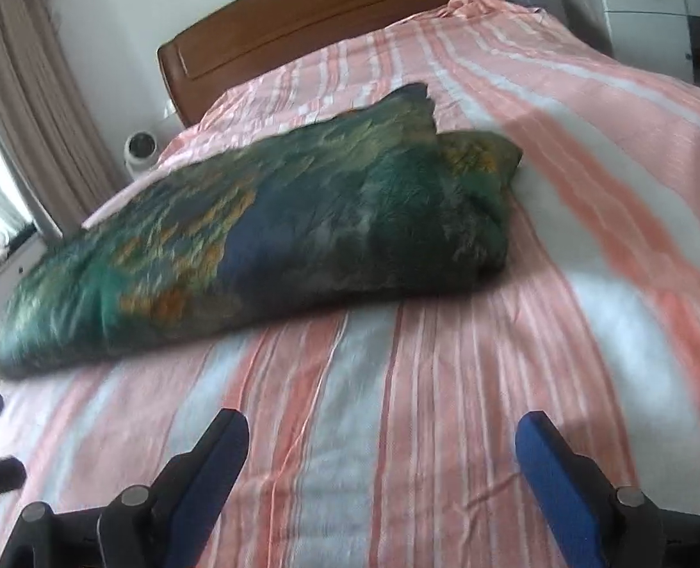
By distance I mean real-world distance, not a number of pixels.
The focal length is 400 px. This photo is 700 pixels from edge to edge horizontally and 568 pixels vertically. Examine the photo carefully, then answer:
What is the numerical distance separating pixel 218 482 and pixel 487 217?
0.557 feet

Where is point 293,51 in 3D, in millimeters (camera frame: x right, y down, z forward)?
(-280, -1079, 1591)

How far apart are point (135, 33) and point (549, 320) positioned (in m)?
2.542

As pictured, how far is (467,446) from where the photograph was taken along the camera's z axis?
0.397ft

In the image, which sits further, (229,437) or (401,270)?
(401,270)

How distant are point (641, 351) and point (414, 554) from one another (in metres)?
0.110

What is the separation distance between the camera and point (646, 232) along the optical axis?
170 mm

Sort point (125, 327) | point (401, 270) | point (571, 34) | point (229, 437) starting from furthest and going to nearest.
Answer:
point (571, 34), point (125, 327), point (401, 270), point (229, 437)

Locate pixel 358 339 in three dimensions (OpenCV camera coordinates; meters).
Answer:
(0.004, 0.025, 0.181)

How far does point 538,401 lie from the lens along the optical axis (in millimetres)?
124

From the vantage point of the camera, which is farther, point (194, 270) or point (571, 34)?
point (571, 34)

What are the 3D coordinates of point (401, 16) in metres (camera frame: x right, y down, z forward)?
(0.200, -1.176, 1.431)

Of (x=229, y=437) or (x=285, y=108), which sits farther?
(x=285, y=108)

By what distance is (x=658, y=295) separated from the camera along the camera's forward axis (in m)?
0.133

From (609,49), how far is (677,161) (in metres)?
1.429

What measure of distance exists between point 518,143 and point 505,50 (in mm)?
861

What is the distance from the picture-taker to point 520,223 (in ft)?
0.707

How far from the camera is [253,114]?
131.5cm

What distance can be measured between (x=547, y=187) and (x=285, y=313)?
7.52 inches

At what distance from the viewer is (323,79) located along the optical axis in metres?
1.308

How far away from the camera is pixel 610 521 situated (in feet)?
0.177

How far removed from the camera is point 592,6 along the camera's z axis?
3.507 ft

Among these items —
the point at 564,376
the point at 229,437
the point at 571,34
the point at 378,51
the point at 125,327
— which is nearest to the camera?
the point at 229,437
